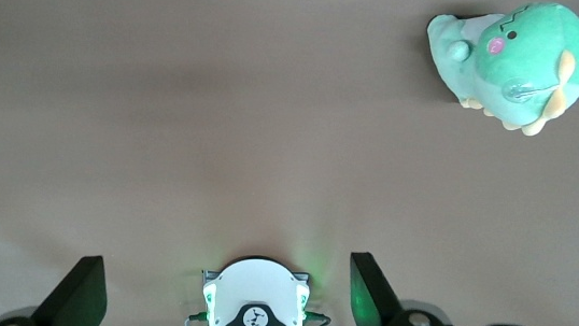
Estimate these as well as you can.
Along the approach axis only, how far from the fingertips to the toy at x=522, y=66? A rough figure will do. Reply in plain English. 239 mm from the fingertips.
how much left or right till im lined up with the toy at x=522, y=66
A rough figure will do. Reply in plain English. Around 268 mm right.
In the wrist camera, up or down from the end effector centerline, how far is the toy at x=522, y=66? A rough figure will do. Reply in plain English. Shift 75 mm up to line up.
